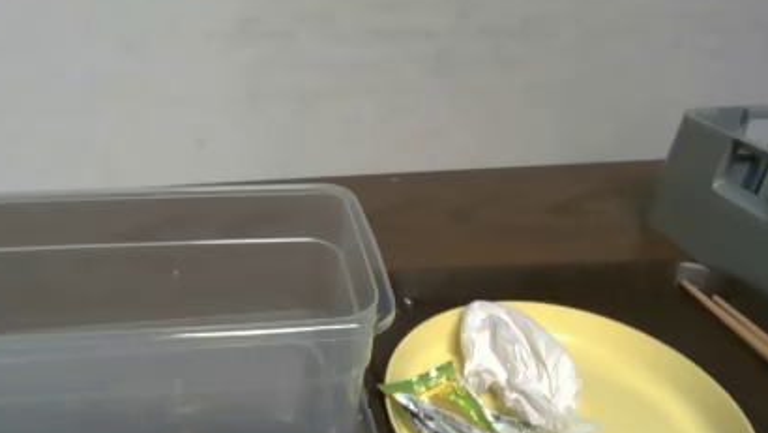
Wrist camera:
Taking the white tissue as the reference point, is the plate near <677, 432> to the right or to the left in the picture? Answer in JSON.
Answer: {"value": "right"}
Can you confirm whether the white tissue is wider than 0.056 meters? Answer in JSON.
Answer: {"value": true}
